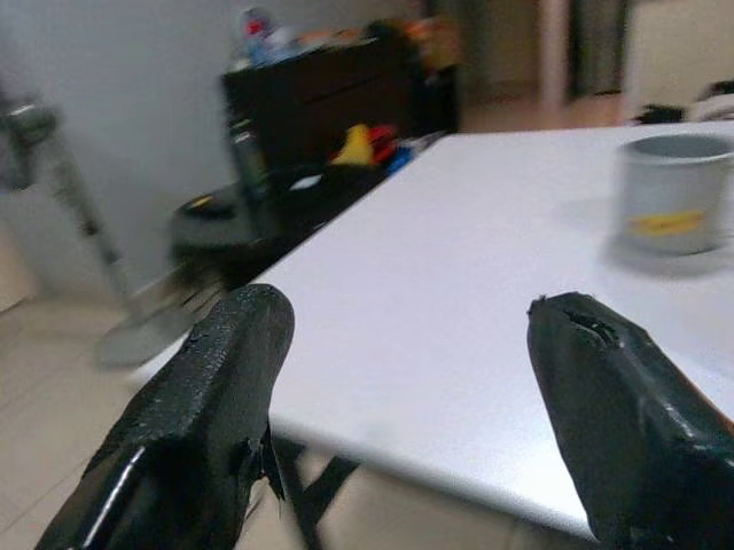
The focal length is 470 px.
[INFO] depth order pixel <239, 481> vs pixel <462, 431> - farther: Pixel <462, 431>.
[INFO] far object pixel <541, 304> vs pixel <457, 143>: Pixel <457, 143>.
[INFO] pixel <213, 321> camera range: 3.1 inches.
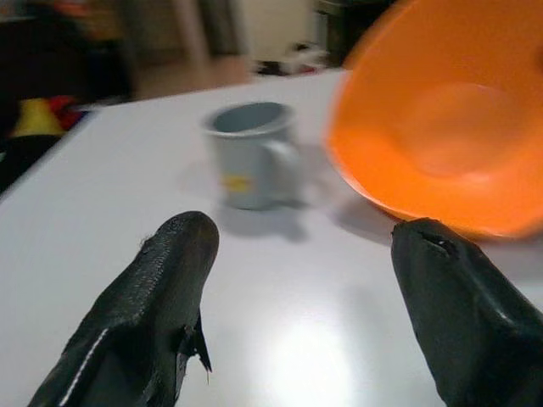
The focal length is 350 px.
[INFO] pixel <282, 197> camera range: 12.2 inches.
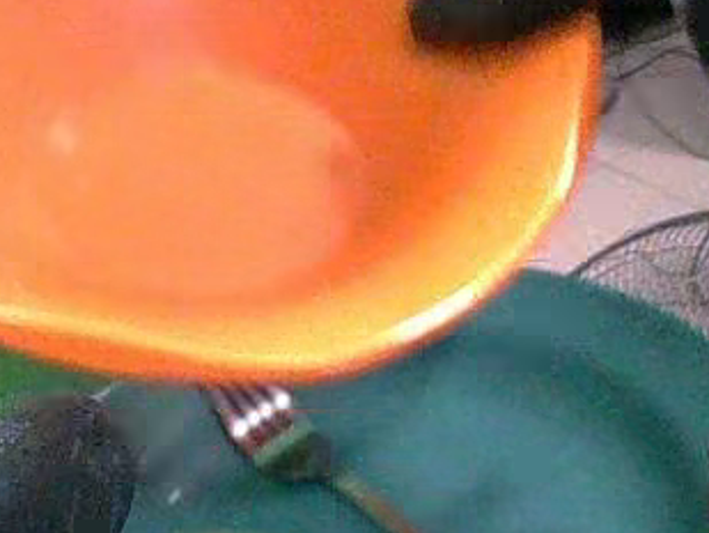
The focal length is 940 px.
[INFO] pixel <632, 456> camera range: 11.6 inches.
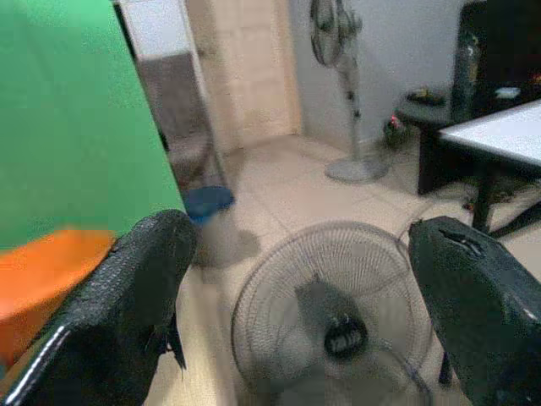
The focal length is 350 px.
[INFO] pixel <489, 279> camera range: 2.6 inches.
